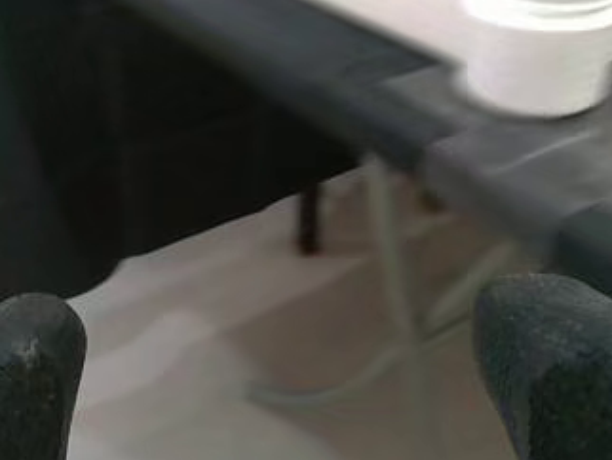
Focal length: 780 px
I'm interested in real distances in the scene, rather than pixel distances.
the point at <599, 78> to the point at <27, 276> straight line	79.3 cm
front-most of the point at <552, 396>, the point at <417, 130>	the point at <552, 396>
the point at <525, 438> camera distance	8.9 cm
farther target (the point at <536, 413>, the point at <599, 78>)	the point at <599, 78>
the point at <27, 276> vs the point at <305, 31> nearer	the point at <305, 31>
